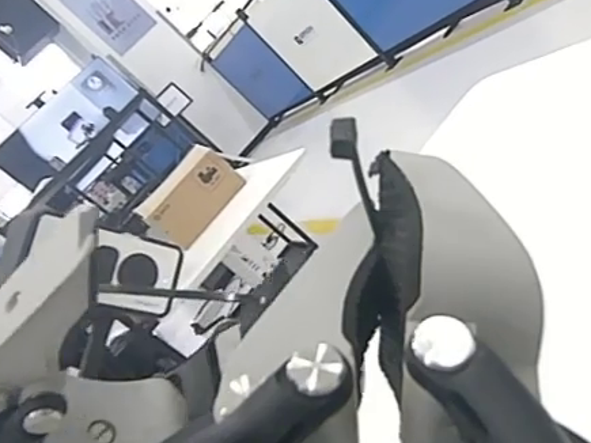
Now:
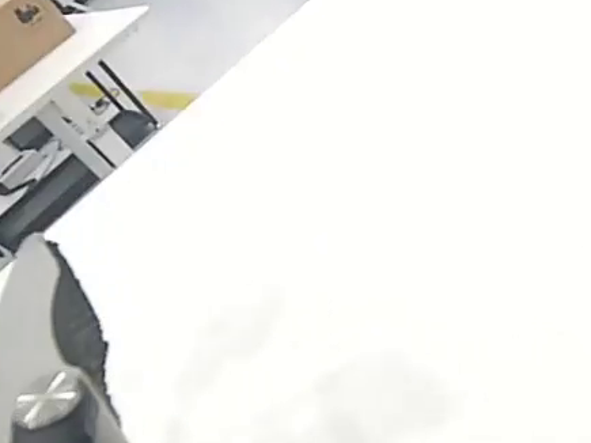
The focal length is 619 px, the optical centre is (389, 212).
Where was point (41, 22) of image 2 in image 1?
[218, 180]
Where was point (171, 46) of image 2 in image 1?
[326, 179]
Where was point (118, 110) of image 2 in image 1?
[286, 243]
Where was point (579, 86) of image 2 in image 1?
out of view
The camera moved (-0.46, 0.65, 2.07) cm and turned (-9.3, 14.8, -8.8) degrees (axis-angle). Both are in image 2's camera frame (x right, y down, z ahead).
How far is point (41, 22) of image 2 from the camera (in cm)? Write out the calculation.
Same point in image 1: (218, 180)
Lens distortion: too large to triangulate
Depth by eye ~ 166.1 cm
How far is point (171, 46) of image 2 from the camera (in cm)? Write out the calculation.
Same point in image 1: (326, 179)
Lens distortion: small
Without the rotation = (326, 179) rotated by (9.3, -14.8, 8.8) degrees = (167, 48)
Parallax in x = 167 - 171 = -4 px, too small to triangulate
Depth by eye ~ 308.8 cm
